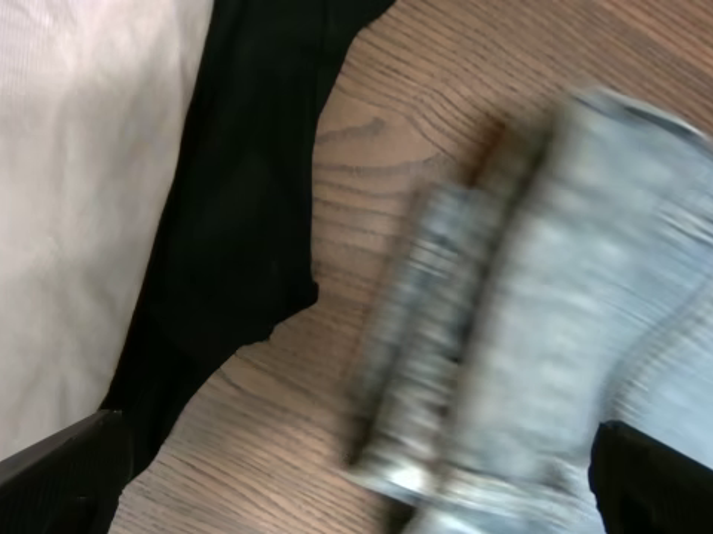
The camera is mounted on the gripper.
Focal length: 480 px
If you push the black garment near (229, 279) toward the centre of the photo, on which side of it are you, right or left?
1) left 2) right
Answer: 1
Laying a cloth over one half of the frame, right or left, which half leaves the part of the black garment near (229, 279) uncovered?
1) left 2) right
Answer: 2
